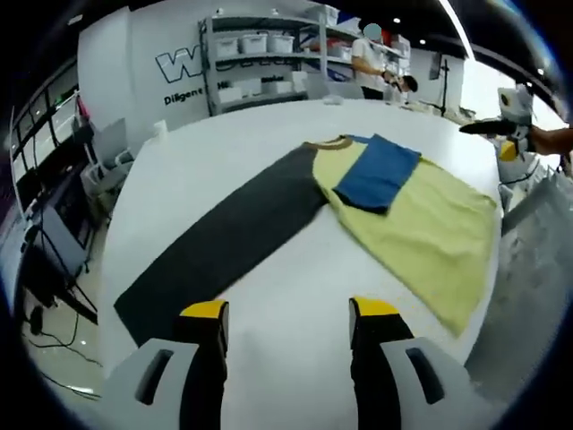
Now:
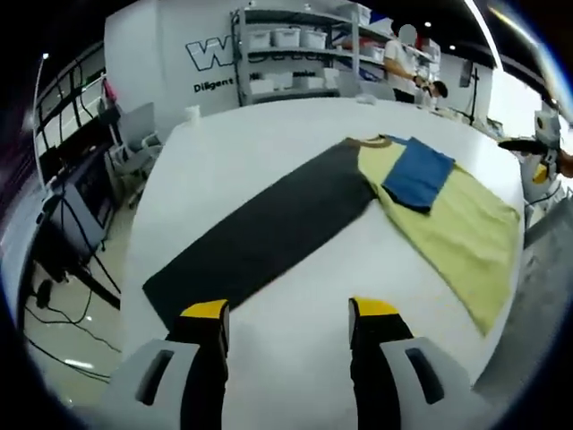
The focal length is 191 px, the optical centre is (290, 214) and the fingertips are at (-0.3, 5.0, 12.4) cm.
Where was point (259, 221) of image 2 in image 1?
[212, 235]
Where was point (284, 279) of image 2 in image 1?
[233, 290]
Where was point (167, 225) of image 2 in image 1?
[134, 243]
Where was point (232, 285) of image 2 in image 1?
[188, 298]
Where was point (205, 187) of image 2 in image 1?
[172, 201]
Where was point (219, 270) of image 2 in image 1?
[178, 284]
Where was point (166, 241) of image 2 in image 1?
[133, 259]
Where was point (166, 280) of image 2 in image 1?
[134, 298]
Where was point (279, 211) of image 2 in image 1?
[231, 224]
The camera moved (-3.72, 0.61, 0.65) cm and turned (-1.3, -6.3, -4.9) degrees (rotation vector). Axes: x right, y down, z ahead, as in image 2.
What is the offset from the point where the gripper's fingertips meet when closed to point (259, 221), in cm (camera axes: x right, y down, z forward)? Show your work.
Match in image 1: (212, 235)
Lens distortion: too large to triangulate
Depth by eye: about 22.6 cm
Right of the camera = (x - centre x) * depth / focal length = (259 - 290) * 22.6 / 191 = -3.7 cm
Down from the camera = (y - centre y) * depth / focal length = (221 - 214) * 22.6 / 191 = 0.8 cm
Offset = (right, down, depth) - fingertips = (-3.7, 0.8, 22.6) - (-0.3, 5.0, 12.4) = (-3.4, -4.2, 10.2) cm
Would closing now pinch that exact spot? no
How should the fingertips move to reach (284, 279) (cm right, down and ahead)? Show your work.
Match in image 1: (233, 290)
Lens distortion: too large to triangulate
Depth by eye: about 16.9 cm
Right of the camera: about -0.6 cm
Down from the camera: about 5.9 cm
Offset = (right, down, depth) - fingertips = (-0.6, 5.9, 16.9) - (-0.3, 5.0, 12.4) = (-0.3, 0.9, 4.5) cm
Would closing now pinch that exact spot? no
